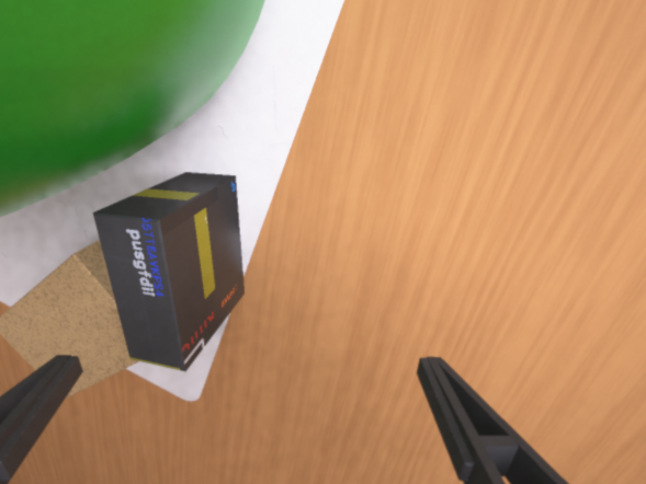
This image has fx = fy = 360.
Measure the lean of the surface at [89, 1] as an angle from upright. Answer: 2 degrees
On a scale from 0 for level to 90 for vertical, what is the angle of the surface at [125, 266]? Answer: 0 degrees
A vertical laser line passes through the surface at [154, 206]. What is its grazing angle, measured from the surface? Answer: 0 degrees
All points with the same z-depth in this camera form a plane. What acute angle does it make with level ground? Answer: 27 degrees
